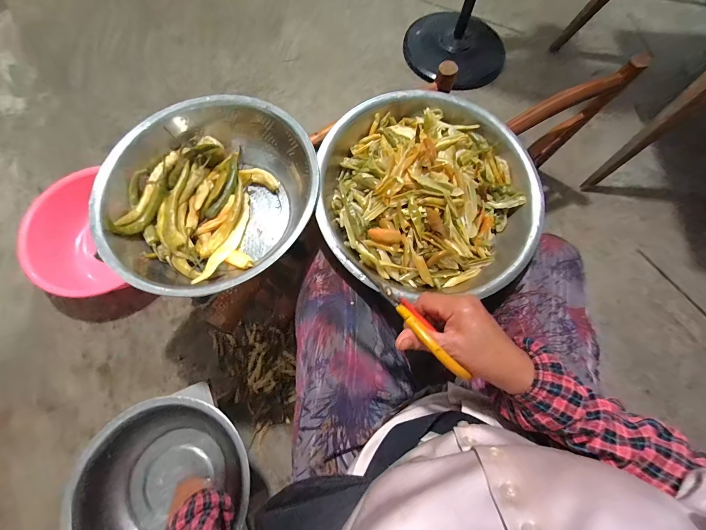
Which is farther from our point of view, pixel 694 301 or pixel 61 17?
pixel 61 17

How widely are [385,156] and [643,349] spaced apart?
1017 millimetres

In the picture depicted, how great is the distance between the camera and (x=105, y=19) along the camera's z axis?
131.9 cm

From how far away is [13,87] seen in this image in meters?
1.155

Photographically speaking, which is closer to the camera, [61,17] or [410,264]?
[410,264]

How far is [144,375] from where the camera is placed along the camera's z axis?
81.5 cm

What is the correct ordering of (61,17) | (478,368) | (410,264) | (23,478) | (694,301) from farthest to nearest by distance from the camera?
1. (61,17)
2. (694,301)
3. (23,478)
4. (410,264)
5. (478,368)

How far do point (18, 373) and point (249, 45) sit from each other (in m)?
1.405

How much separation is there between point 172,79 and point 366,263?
120.6 centimetres

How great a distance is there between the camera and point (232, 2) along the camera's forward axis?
4.926ft

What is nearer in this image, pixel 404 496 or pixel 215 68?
pixel 404 496

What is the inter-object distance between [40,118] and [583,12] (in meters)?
1.969

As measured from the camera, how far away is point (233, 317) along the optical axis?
20.03 inches

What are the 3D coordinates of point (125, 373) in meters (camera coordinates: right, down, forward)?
(-0.593, 0.284, 0.815)

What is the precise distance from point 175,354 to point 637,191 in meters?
1.551

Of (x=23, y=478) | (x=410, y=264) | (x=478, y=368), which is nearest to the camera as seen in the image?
(x=478, y=368)

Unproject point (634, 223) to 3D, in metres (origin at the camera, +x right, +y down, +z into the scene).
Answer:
(0.902, -0.134, 1.001)

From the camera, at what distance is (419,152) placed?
0.486 metres

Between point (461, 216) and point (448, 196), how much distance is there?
4.6cm

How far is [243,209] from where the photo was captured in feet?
1.824

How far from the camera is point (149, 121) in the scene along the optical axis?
51.9 centimetres

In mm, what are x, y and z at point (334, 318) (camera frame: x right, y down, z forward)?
(-26, 76, 448)

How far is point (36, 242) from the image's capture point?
0.791m
